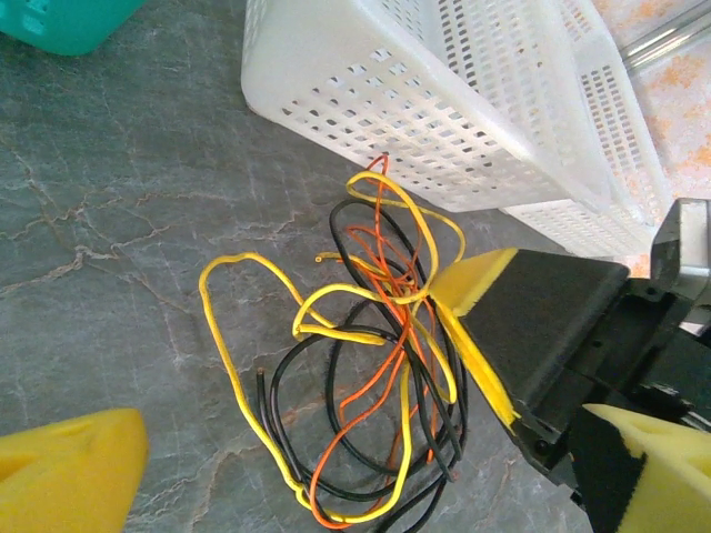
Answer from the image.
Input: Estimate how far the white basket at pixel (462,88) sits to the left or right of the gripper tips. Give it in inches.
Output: Right: 1.6 in.
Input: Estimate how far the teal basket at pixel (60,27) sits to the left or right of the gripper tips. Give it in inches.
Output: Left: 4.0 in.
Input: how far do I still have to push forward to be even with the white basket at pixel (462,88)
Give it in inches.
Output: Around 4.7 in.
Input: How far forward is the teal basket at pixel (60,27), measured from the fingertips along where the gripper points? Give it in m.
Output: Around 0.099 m.
